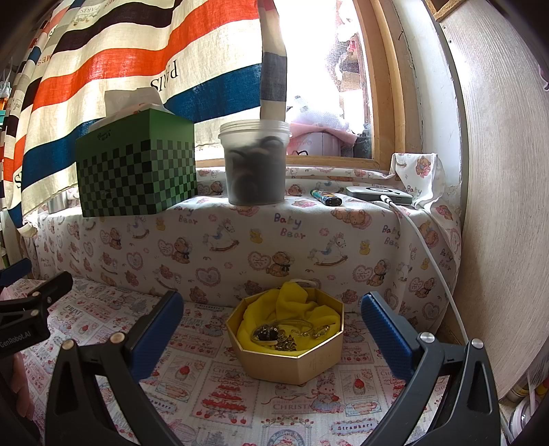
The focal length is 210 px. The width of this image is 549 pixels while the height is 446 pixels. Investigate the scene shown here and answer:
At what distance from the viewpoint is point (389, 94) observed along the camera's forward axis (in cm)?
30.7

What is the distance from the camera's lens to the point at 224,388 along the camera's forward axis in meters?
0.15

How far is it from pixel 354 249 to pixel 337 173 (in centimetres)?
14.7

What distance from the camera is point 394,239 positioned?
0.23m

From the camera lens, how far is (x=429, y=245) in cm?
22.4

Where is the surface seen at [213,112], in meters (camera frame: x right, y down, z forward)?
(-0.091, -0.183, 0.275)

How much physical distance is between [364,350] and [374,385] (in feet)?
0.17

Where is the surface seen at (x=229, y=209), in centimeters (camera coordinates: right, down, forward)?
(-5.1, -2.6, 24.2)

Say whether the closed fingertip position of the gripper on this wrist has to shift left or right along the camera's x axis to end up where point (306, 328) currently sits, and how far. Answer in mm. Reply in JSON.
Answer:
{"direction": "right", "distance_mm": 36}

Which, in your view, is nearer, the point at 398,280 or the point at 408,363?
the point at 408,363

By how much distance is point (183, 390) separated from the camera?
0.14 metres

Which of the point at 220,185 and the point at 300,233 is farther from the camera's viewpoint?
the point at 220,185

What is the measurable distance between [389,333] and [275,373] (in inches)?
4.91

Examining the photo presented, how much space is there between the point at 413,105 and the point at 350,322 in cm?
38.7

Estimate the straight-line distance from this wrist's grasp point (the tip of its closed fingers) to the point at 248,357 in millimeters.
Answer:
80

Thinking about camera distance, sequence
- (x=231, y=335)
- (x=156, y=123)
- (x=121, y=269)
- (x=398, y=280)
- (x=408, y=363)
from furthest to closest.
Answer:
(x=121, y=269) > (x=398, y=280) > (x=156, y=123) > (x=231, y=335) > (x=408, y=363)

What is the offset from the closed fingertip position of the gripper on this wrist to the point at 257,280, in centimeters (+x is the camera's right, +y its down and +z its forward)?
(-2.2, 2.7, 13.6)

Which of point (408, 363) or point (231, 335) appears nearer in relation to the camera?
point (408, 363)

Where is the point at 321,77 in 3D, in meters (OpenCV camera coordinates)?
(0.110, -0.347, 0.372)

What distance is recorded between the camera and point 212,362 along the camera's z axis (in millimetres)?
182

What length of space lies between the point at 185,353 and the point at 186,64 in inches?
15.80

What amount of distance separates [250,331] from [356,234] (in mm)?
161

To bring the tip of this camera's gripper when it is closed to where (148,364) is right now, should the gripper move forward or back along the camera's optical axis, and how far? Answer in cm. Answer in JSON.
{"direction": "back", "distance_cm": 7.0}

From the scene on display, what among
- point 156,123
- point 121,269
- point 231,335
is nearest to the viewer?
point 231,335

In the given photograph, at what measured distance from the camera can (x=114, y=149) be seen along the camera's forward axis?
0.20m

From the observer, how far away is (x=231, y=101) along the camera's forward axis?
0.831 ft

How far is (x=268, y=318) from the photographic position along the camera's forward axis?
0.24 m
